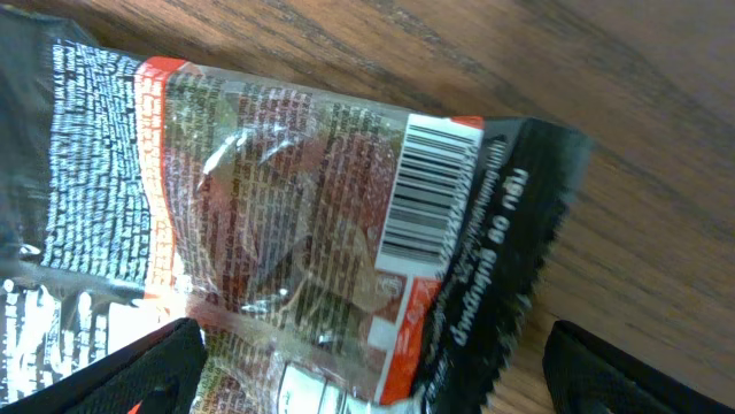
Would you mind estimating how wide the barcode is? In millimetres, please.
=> 15 mm
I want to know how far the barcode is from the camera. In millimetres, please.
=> 75 mm
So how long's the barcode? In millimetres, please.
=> 32 mm
